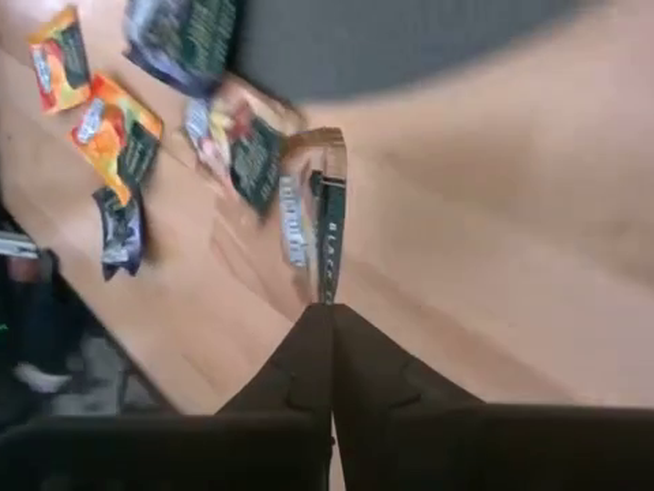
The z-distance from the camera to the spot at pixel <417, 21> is 0.15 m.
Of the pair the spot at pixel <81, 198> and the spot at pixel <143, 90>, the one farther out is the spot at pixel <81, 198>.
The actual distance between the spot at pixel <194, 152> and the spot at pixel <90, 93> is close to 0.11 m.
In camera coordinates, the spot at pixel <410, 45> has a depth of 0.15 m.
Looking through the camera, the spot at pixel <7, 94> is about 0.43 m away.
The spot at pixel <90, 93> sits 0.29 m from the camera.
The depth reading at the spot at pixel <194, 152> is 0.24 m.
